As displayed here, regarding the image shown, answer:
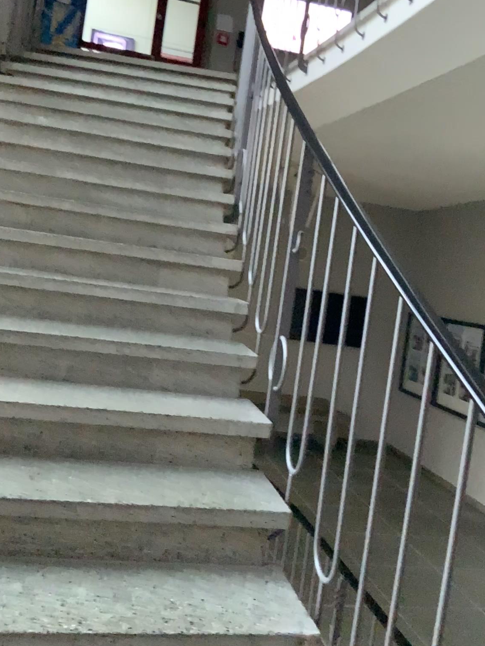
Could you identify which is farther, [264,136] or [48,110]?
[48,110]

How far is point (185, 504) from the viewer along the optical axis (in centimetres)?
179

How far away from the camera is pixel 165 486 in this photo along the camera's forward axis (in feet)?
6.24

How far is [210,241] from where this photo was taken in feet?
10.3

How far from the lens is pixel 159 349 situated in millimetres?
2426

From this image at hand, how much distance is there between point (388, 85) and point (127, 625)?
11.4 feet

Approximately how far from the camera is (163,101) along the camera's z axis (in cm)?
466

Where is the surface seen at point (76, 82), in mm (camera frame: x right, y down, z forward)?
(-1156, -1679, 4664)

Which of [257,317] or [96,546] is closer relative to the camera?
[96,546]

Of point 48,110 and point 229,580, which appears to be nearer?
point 229,580

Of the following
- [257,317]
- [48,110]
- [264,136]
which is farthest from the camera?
[48,110]

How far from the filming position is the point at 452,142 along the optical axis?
485cm

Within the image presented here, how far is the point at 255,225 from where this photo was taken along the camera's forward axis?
9.49ft

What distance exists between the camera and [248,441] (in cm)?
212

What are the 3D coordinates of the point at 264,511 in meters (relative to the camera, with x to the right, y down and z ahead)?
(0.06, 0.50, 1.84)

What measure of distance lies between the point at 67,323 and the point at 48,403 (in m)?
0.53

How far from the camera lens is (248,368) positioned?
2.42 meters

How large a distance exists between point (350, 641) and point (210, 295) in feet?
4.55

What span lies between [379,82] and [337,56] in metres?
0.31

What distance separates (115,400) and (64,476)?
0.31m

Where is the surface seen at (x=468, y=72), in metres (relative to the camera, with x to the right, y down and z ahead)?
(1.21, -1.34, 3.56)

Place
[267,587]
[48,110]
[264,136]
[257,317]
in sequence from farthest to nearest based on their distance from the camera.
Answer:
[48,110] > [264,136] > [257,317] > [267,587]

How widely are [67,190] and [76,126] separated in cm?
87
